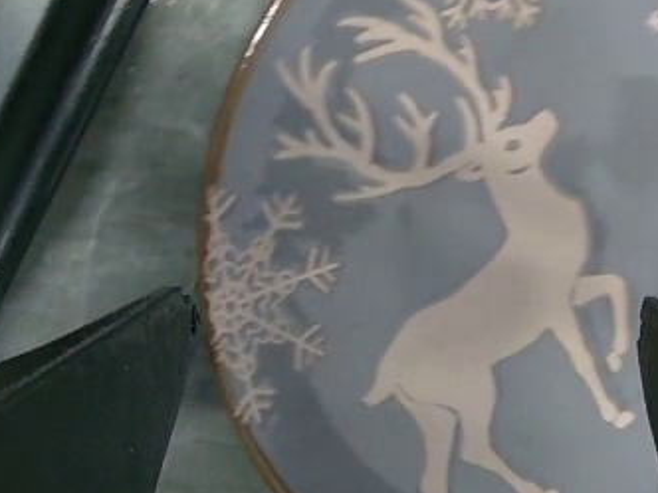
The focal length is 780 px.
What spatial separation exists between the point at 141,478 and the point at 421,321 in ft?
0.279

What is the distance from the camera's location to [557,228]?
0.204 metres

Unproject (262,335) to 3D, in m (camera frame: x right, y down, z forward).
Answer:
(-0.014, 0.020, 0.179)

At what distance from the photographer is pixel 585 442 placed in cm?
21.9

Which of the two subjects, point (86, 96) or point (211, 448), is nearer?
point (86, 96)

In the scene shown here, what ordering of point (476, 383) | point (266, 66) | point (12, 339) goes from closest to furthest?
point (266, 66)
point (12, 339)
point (476, 383)

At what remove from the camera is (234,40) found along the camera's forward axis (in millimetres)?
181

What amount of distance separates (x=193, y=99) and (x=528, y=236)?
0.299 ft

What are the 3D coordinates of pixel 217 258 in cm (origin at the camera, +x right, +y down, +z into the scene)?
(-2.3, 0.2, 17.0)

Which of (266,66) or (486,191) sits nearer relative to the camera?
(266,66)

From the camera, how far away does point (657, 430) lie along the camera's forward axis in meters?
0.130

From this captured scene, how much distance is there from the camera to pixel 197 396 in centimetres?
19.8

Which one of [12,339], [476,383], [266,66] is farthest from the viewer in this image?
[476,383]

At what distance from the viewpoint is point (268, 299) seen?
7.07 inches

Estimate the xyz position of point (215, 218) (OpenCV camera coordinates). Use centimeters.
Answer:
(-2.3, -0.6, 16.6)

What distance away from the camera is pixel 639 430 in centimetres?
22.3

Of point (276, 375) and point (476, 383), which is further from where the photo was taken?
point (476, 383)

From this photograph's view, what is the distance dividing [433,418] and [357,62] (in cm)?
9.3

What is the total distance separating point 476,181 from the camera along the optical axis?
193 mm

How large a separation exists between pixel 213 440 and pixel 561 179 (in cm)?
11.2

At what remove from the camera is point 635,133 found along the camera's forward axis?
20.8 cm

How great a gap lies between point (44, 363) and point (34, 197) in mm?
73

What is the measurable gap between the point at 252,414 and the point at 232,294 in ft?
0.092
